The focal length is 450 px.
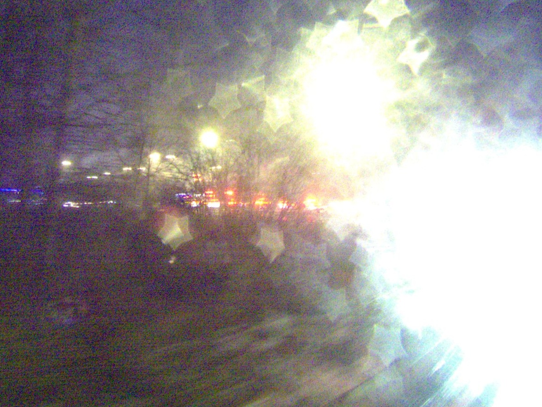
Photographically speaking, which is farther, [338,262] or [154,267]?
[154,267]

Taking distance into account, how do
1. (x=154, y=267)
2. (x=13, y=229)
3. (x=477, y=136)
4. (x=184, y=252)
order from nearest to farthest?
1. (x=13, y=229)
2. (x=184, y=252)
3. (x=154, y=267)
4. (x=477, y=136)

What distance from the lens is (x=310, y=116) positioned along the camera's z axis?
1248cm

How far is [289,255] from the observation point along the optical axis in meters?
6.10

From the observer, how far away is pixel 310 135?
11.4 m

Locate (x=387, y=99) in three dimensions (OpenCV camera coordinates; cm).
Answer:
(196, -170, 799)

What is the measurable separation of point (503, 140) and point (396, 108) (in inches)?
2127

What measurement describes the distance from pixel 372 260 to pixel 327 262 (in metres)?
0.95

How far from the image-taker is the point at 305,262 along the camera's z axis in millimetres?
6680

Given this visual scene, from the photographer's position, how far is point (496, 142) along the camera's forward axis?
5599 centimetres

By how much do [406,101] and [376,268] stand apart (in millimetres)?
2704

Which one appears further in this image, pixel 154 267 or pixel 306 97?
pixel 306 97

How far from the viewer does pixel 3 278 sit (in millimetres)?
7857

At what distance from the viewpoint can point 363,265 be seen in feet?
23.5

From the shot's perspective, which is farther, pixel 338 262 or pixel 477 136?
pixel 477 136

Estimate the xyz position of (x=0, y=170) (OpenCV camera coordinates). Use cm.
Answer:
(-325, -38, 513)

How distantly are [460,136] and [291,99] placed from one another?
4927 cm

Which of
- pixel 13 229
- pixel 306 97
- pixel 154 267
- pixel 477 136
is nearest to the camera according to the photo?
pixel 13 229

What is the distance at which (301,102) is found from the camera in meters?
11.8

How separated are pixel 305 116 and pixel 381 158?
63.2m

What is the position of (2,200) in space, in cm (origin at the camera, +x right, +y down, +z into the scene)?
(-306, -3, 487)

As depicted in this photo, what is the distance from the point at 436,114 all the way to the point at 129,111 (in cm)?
498

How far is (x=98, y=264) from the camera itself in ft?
21.7
